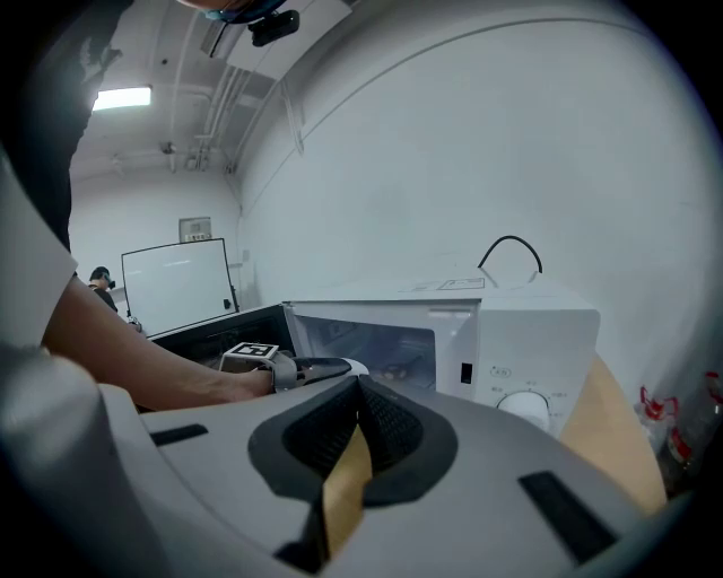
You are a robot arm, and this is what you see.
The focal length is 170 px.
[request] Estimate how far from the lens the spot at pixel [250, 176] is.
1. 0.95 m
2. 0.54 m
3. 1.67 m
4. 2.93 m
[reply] 3. 1.67 m
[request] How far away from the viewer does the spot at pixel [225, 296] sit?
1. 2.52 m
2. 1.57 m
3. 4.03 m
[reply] 2. 1.57 m
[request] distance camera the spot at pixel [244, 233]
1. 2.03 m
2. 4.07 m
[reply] 1. 2.03 m
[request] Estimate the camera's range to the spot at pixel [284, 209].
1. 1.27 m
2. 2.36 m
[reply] 1. 1.27 m
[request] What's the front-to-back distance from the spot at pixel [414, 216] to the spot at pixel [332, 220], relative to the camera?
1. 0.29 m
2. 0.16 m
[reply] 1. 0.29 m
